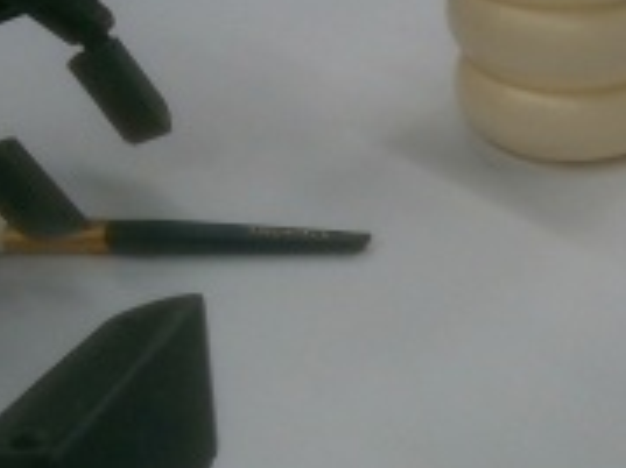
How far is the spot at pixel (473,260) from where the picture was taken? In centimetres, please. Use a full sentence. The camera sees the spot at pixel (473,260) at a depth of 26.4 cm.
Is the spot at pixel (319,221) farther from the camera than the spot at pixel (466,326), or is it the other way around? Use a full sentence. When the spot at pixel (319,221) and the spot at pixel (466,326) are compared by camera distance, the farther is the spot at pixel (319,221).
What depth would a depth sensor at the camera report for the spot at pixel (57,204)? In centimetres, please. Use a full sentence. The camera depth at the spot at pixel (57,204) is 27.1 cm.
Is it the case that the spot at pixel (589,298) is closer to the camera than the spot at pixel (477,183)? Yep
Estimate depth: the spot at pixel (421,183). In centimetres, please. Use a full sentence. The spot at pixel (421,183) lies at roughly 30.6 cm from the camera.
